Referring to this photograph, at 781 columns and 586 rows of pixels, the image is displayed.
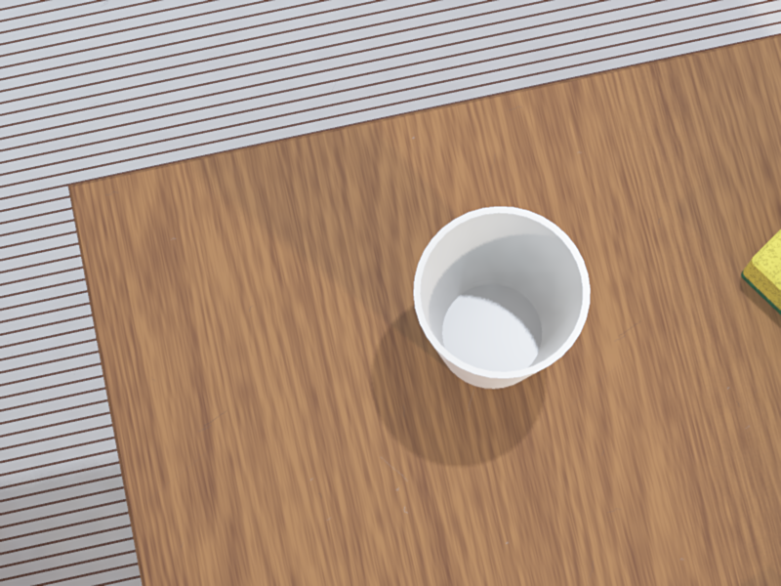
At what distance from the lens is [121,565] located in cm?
174.0

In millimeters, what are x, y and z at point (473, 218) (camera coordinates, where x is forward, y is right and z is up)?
(907, 42, 37)

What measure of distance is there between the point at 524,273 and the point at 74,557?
895mm

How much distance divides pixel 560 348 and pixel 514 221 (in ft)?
0.232

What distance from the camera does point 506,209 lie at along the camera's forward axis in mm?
906

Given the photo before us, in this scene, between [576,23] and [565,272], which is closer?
[565,272]

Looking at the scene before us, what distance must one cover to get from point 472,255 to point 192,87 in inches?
37.13

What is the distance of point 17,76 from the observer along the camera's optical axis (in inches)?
72.85

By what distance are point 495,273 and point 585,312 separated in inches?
4.05

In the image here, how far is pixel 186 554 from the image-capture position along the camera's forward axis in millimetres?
976

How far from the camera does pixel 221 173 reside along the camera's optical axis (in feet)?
3.355

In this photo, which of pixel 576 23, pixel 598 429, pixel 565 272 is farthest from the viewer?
pixel 576 23

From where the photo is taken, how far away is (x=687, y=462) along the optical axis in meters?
0.984

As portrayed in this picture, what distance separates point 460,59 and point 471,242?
0.938 metres

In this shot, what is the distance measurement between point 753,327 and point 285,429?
26.4 centimetres

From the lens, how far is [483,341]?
996 millimetres

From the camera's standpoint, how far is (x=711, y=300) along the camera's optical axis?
3.294 ft

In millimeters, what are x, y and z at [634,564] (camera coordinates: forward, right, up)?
(972, 131, -145)

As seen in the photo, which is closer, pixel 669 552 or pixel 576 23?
pixel 669 552

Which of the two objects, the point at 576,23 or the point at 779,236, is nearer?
the point at 779,236

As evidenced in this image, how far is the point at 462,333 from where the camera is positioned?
997 millimetres

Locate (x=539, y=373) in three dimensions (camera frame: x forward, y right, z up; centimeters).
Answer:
(99.6, 8.2, -4.4)

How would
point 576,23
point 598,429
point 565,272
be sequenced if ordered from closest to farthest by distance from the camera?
point 565,272 → point 598,429 → point 576,23
